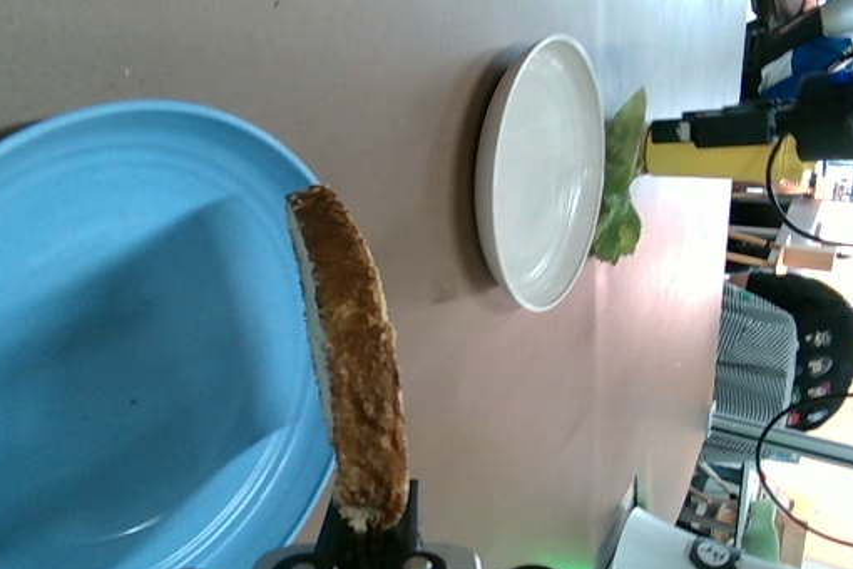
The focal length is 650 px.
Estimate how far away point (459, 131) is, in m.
0.412
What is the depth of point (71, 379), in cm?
21.6
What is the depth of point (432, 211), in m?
0.400
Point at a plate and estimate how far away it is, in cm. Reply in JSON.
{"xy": [62, 369], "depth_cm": 21.3}
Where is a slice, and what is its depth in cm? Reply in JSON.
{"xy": [355, 369], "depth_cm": 13.2}
